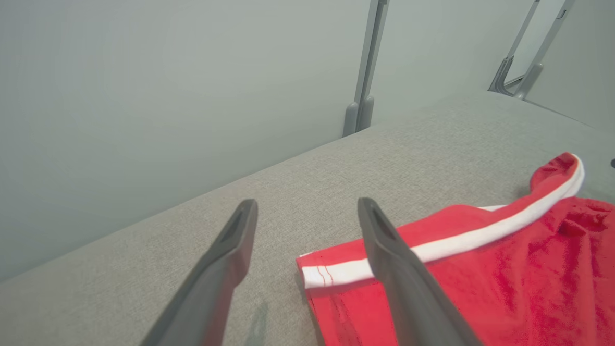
Compared with pixel 373,325, pixel 321,218 is farther from the lens by 77 millimetres.
Comparing how far pixel 127,317 and pixel 223,59 are from the camera, the farther is pixel 223,59.
Judging by eye, pixel 245,310 is 181 millimetres from the camera.
Measured from the camera, pixel 28,212 is 332 millimetres away.
Pixel 127,317 and pixel 373,325 sit about 168 millimetres from each other.
The straight-line distance between pixel 38,284 and pixel 28,212 is 222 millimetres.
